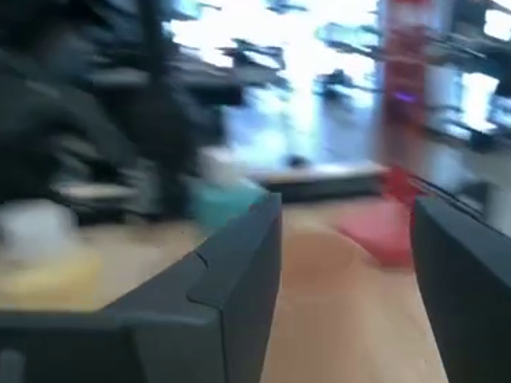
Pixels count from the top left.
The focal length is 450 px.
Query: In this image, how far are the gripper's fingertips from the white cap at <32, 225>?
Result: Something like 7.1 inches.
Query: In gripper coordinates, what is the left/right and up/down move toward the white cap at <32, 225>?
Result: Move the gripper 5.7 inches to the left and 1.8 inches down.
